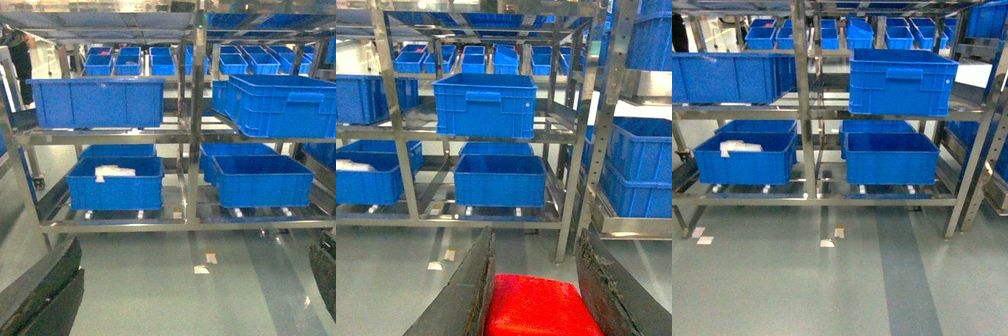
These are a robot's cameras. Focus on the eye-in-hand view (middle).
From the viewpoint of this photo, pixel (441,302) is 6.4 centimetres away.
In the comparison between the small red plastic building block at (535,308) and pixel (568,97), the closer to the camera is the small red plastic building block at (535,308).
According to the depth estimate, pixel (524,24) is 103.7 centimetres from the camera.
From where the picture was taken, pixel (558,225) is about 122.2 centimetres away.
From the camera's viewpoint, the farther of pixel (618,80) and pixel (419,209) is pixel (419,209).
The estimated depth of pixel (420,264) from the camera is 134.6 centimetres.
